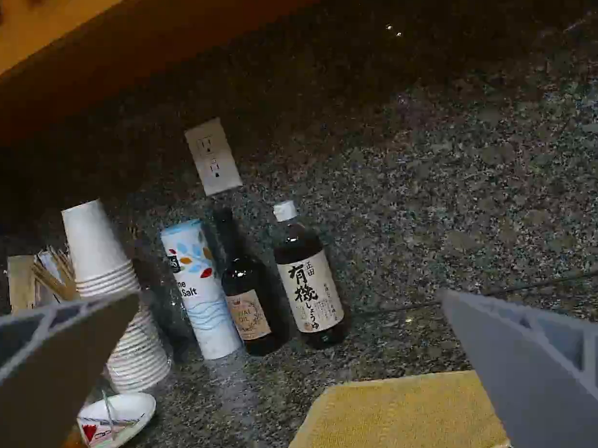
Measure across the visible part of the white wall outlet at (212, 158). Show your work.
Actual size ≈ 11.1 cm
Opposite edges: (201, 124), (224, 190)
Size in the image = √((224 - 201)² + (190 - 124)²) = 70 px
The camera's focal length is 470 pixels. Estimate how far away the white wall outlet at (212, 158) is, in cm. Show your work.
Depth = focal length · actual size / size in the image = 470 · 11.1 / 70 = 74.5 cm
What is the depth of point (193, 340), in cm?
80.9
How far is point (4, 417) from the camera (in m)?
0.067
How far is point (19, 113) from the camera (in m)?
0.688
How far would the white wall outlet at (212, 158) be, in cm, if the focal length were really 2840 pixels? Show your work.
Depth = focal length · actual size / size in the image = 2840 · 11.1 / 70 = 450.3 cm
